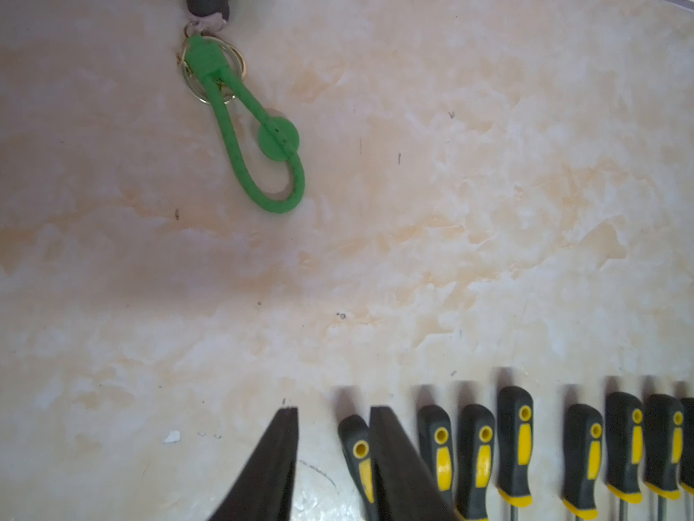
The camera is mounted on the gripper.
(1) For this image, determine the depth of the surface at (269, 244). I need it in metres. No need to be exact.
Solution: It's roughly 0.16 metres from the lens.
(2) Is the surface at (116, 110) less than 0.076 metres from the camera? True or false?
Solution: false
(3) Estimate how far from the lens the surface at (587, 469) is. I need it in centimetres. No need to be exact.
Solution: Roughly 19 centimetres.
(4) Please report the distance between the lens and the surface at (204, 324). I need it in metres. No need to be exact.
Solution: 0.15 metres from the camera.
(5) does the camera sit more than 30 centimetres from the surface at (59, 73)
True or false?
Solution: false
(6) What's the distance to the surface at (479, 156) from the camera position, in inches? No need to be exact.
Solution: The camera is 8 inches from the surface at (479, 156).
